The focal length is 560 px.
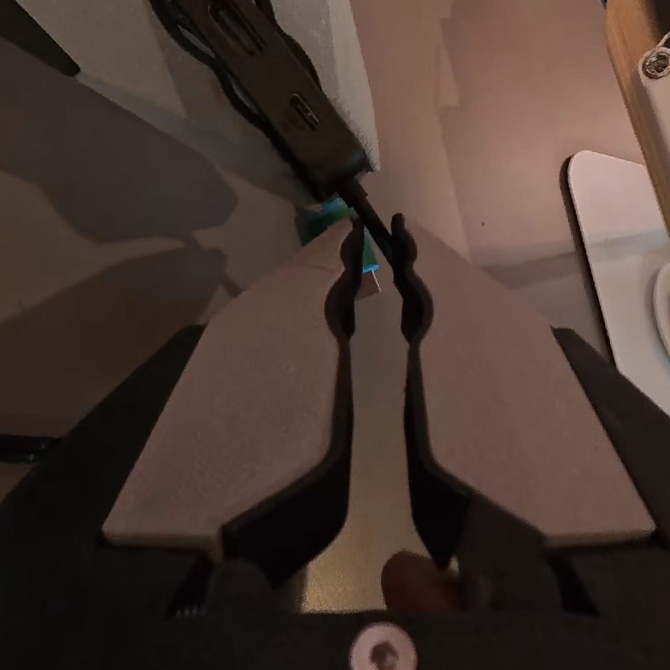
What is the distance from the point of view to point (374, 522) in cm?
20.5

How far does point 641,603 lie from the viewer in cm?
5.9

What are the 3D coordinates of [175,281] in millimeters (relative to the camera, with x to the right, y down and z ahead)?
(-52, -20, 191)

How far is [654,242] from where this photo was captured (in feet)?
1.089

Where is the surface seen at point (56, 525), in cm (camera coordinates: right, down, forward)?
(-3.1, 2.1, 7.1)

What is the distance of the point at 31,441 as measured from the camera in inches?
6.06

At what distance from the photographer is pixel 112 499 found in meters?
0.073

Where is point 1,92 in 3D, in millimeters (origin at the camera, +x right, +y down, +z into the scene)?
(-104, -79, 178)

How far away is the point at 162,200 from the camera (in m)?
0.195

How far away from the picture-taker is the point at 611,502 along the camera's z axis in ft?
0.222

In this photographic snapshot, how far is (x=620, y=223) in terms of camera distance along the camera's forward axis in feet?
1.051

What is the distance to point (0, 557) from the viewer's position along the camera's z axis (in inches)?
2.67
